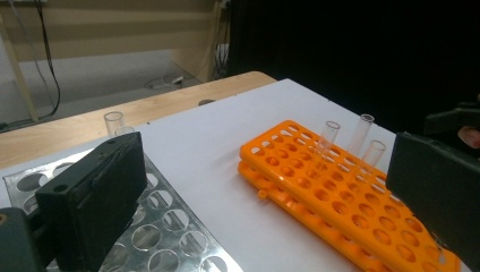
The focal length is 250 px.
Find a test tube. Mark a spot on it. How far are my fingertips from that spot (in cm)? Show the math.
Where the fingertips would meet: pixel (261, 140), depth ≈ 11.2 cm
Test tube: pixel (366, 121), depth ≈ 28.7 cm
Forward = object depth − fingertip depth = 28.7 − 11.2 = 17.5 cm
Right of the fingertips ≈ 13.9 cm
Down from the fingertips ≈ -1.9 cm
Distance = √(forward² + right² + down²) = √(17.5² + 13.9² + (-1.9)²) = 22.4 cm
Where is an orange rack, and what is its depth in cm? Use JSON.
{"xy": [349, 209], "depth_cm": 25.9}
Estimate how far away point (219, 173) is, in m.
0.34
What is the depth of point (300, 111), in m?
0.51
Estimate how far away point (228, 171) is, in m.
0.34
